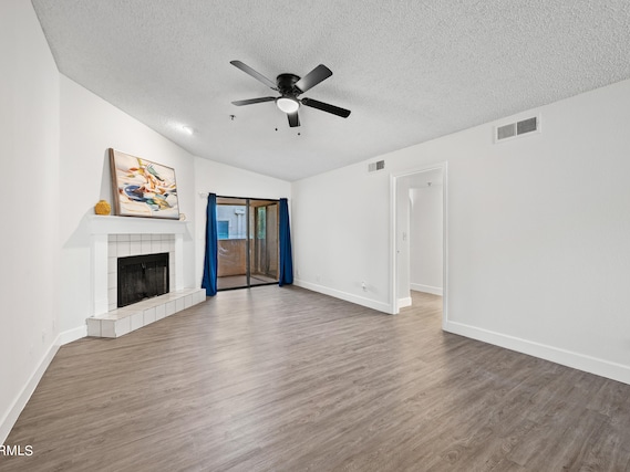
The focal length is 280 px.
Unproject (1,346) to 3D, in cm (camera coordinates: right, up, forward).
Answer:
(-203, -71, 175)

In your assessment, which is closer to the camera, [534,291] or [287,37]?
[287,37]

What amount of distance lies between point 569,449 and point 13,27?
4690 mm

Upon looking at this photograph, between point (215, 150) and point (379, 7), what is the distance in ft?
13.9

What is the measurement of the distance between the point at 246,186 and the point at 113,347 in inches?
171

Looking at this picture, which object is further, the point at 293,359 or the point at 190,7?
the point at 293,359

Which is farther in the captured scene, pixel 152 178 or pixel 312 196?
pixel 312 196

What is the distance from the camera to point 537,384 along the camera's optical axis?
251cm

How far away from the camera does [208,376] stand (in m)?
2.56

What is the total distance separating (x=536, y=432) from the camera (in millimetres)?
1893

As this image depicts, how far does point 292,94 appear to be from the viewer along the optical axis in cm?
273

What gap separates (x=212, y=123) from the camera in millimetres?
4126

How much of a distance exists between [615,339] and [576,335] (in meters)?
0.26

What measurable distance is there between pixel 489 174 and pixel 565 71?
3.90ft

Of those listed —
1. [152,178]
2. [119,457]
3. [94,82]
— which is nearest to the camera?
[119,457]

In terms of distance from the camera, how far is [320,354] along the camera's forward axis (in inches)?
120

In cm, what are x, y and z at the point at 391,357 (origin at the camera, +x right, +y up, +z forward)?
(80, -129, 299)

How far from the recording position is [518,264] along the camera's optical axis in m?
3.19

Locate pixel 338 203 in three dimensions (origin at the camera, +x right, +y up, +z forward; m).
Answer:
(0.47, 0.66, 5.78)

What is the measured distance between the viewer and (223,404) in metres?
2.14

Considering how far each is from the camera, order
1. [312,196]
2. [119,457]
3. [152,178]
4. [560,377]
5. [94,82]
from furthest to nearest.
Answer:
[312,196] > [152,178] > [94,82] > [560,377] > [119,457]

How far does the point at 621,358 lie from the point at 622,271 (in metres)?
0.77

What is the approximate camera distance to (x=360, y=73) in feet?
8.76
